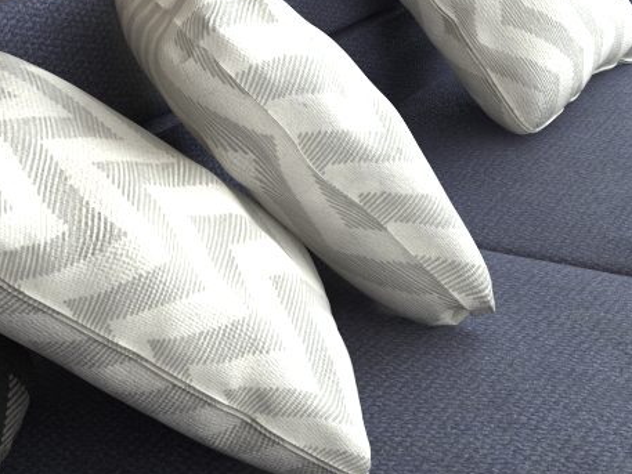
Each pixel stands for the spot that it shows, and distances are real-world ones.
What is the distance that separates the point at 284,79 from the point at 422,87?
0.89 metres

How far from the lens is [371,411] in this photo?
3.31ft

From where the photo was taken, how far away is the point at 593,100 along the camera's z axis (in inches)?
67.3

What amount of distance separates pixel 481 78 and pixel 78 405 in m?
0.76

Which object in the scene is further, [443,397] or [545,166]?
[545,166]

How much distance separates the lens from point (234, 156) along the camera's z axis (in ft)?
3.38

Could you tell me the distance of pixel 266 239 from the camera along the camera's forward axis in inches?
38.4

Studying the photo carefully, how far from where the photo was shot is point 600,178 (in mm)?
1466

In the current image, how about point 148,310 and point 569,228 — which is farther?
point 569,228

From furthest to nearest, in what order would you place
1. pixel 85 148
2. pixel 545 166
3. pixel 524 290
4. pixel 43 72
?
pixel 545 166
pixel 524 290
pixel 43 72
pixel 85 148

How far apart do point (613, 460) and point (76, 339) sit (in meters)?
0.41

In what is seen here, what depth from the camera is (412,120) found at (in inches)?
68.0

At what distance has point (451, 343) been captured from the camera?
3.65ft

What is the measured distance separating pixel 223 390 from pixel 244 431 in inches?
1.5

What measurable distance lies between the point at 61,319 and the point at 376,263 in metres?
0.36

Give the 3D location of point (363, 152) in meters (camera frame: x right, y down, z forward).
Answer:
(0.04, -0.07, 1.06)

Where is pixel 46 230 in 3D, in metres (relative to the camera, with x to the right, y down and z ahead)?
(-0.18, 0.00, 0.81)

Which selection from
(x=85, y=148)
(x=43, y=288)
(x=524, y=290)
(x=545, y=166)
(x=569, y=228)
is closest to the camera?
(x=43, y=288)

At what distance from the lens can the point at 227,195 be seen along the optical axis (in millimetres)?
1003

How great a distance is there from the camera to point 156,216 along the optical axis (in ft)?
2.91

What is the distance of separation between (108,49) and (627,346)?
612mm

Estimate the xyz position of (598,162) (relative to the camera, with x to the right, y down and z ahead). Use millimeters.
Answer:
(353, -94, 1510)

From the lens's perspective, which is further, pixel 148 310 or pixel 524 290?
pixel 524 290
